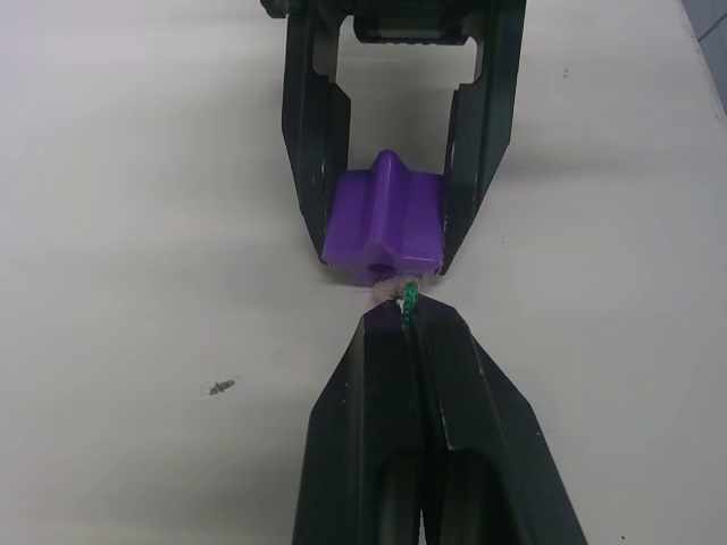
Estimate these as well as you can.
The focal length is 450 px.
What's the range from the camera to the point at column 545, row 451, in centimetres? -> ~6.0 centimetres
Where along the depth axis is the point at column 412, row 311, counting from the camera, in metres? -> ~0.084 metres
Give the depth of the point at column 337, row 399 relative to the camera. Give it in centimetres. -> ~6.7 centimetres
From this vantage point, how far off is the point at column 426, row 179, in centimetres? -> ~13.6 centimetres
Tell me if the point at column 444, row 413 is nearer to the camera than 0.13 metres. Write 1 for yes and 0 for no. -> 1
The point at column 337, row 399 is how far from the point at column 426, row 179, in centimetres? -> ~8.6 centimetres
